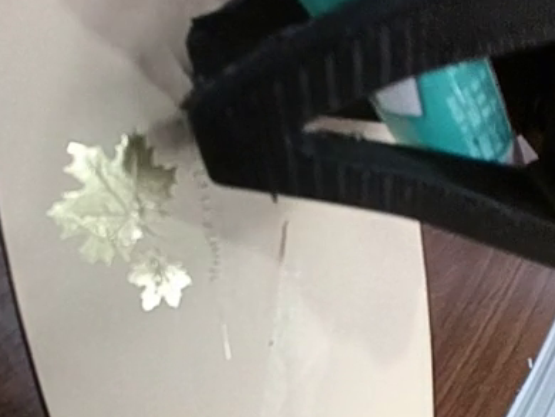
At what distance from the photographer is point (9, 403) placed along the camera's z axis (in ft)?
0.21

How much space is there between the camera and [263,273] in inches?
3.99

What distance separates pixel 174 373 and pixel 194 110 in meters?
0.05

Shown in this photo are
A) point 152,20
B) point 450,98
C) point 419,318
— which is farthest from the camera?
point 419,318

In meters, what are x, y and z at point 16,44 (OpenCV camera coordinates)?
(-0.044, -0.029, 0.071)

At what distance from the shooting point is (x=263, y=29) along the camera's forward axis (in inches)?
3.48

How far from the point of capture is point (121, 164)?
0.269 feet

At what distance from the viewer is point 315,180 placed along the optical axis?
69 millimetres

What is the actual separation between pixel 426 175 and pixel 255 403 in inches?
2.40

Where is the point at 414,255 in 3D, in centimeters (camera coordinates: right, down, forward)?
(4.1, 1.3, 13.9)

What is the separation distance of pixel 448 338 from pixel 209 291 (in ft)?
0.32

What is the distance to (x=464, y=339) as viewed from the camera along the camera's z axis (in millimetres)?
159

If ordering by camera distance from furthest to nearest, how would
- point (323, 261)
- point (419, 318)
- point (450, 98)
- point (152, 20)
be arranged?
1. point (419, 318)
2. point (323, 261)
3. point (152, 20)
4. point (450, 98)

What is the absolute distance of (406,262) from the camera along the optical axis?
136mm

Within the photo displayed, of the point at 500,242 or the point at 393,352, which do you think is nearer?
the point at 500,242

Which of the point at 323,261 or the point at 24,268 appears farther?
the point at 323,261

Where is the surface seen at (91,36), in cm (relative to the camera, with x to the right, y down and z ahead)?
(-3.3, -3.2, 8.0)

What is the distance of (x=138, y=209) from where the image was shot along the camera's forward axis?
0.08 m

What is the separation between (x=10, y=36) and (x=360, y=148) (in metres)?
0.06

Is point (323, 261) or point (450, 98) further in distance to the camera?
point (323, 261)

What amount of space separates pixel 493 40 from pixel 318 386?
8.8 cm

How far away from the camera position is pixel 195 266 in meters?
0.09
